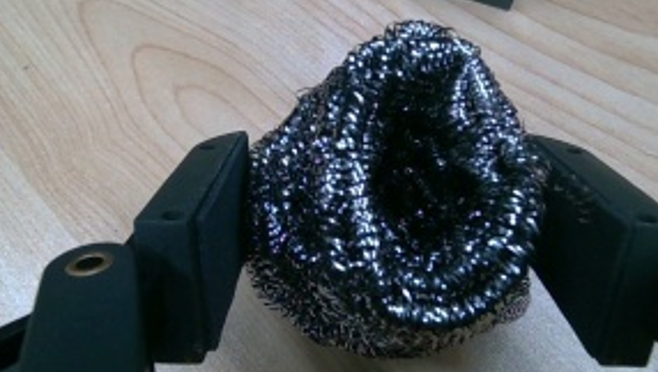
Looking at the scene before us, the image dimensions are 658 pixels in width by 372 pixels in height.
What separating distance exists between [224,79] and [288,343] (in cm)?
7.7

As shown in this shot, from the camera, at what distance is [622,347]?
0.242 feet

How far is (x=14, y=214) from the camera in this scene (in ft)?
0.43

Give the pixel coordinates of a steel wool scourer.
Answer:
(399,212)

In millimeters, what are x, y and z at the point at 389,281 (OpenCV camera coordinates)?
(8, 12, 66)

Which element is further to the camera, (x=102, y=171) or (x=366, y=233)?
(x=102, y=171)

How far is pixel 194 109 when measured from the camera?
0.14 m

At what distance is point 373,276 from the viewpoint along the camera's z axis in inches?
2.60

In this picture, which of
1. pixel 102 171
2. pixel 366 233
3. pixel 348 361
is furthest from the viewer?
pixel 102 171

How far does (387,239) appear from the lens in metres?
0.07

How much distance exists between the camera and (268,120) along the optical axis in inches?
5.50

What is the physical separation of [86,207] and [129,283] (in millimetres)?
79

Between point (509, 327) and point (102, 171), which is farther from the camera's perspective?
point (102, 171)

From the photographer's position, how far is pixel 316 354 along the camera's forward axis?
113 millimetres

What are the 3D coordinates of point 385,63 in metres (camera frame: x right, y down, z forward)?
(0.008, -0.018, 0.073)

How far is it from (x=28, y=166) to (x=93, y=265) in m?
0.09

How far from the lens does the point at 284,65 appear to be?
148 mm

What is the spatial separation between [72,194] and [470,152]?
0.11 meters
